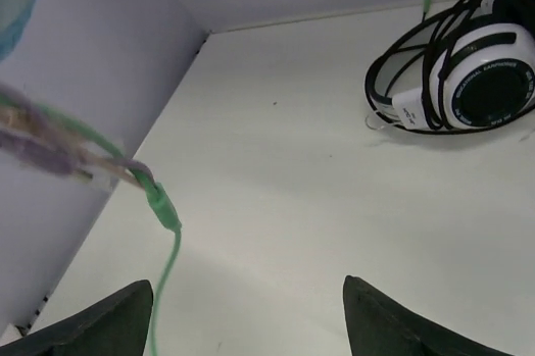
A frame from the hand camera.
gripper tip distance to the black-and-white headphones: 31.2 centimetres
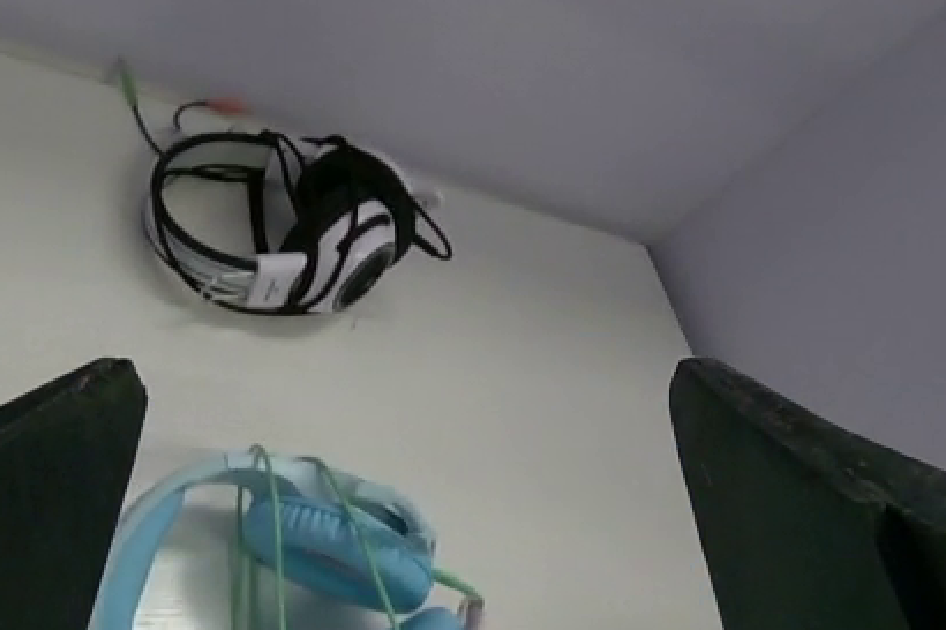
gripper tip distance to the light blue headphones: 37.2 centimetres
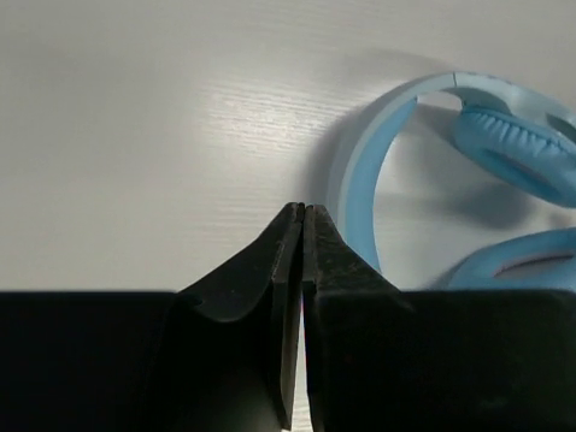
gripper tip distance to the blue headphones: 20.6 centimetres
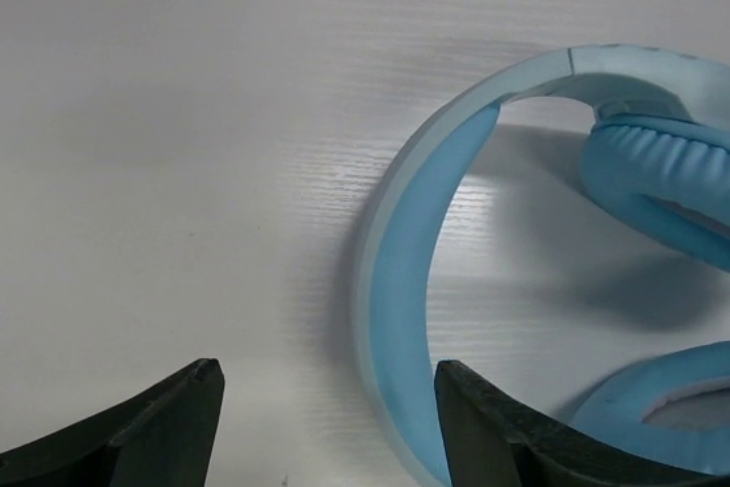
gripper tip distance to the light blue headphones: 13.7 centimetres
